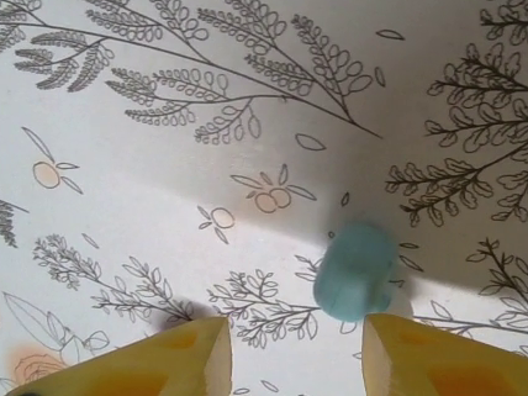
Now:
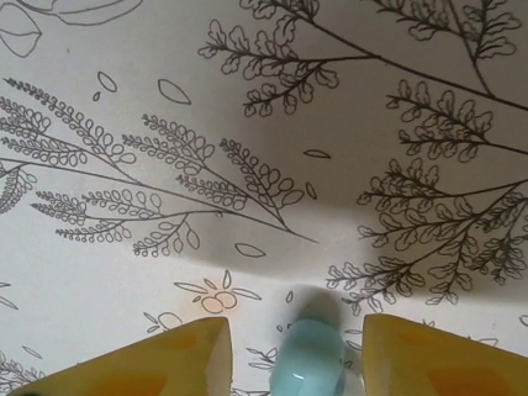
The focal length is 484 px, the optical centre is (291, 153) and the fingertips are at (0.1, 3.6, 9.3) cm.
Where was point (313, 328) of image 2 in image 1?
[366, 232]
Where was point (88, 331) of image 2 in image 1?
[143, 222]
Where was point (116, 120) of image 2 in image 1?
out of view
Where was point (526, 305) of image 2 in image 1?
out of view
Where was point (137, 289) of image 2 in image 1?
[194, 179]
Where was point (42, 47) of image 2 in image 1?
out of view
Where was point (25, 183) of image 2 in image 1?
[103, 58]
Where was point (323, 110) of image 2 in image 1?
out of view
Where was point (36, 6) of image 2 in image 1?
out of view
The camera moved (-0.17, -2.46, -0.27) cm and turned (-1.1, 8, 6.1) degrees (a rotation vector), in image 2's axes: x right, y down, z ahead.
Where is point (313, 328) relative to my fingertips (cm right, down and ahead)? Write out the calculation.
Same point in image 1: (366, 232)
Lens distortion: small
Corrected for the turn = (366, 232) rotated by (1.1, -8, -6.1) degrees = (305, 217)
Disparity in y = 217 - 328 = -111 px
Pixels from centre = 217 - 153 = 64 px
Depth = (focal length * move down - pixels from centre * move ahead) / disparity = (484 * (-2.46) - 64 * (-0.27)) / (-111) = (-1190.64 - (-17.28)) / (-111) = -1173.36 / (-111) = 10.6 cm
Right of the camera = (x - centre x) * depth / focal length = (313 - 291) * 10.6 / 484 = 0.5 cm
Down from the camera = (y - centre y) * depth / focal length = (328 - 153) * 10.6 / 484 = 3.8 cm
From the fingertips = (right, down, depth) - fingertips = (0.5, 3.8, 10.6) - (0.1, 3.6, 9.3) = (0.4, 0.2, 1.3) cm
Between the fingers? maybe
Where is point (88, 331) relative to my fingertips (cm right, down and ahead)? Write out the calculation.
Same point in image 1: (143, 222)
Lens distortion: small
Corrected for the turn = (143, 222) rotated by (1.1, -8, -6.1) degrees = (74, 236)
Disparity in y = 236 - 331 = -95 px
Pixels from centre = 236 - 153 = 83 px
Depth = (focal length * move down - pixels from centre * move ahead) / disparity = (484 * (-2.46) - 83 * (-0.27)) / (-95) = (-1190.64 - (-22.41)) / (-95) = -1168.23 / (-95) = 12.3 cm
Right of the camera = (x - centre x) * depth / focal length = (88 - 291) * 12.3 / 484 = -5.2 cm
Down from the camera = (y - centre y) * depth / focal length = (331 - 153) * 12.3 / 484 = 4.5 cm
From the fingertips = (right, down, depth) - fingertips = (-5.2, 4.5, 12.3) - (0.1, 3.6, 9.3) = (-5.3, 0.9, 3.0) cm
Between the fingers? no
